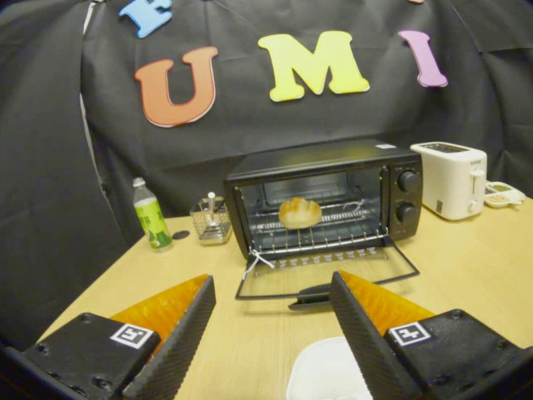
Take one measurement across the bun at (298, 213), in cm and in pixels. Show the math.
Physical size ≈ 7.4 cm
Opposite edges: (278, 213), (321, 213)
Size in pixels = 321 - 278 = 43 px
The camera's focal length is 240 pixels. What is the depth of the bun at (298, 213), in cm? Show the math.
Depth = focal length * physical size / size in pixels = 240 * 7.4 / 43 = 41.3 cm
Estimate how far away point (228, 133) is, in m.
0.731
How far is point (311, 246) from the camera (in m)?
0.410
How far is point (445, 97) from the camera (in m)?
0.662
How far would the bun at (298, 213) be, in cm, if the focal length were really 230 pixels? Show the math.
Depth = focal length * physical size / size in pixels = 230 * 7.4 / 43 = 39.6 cm
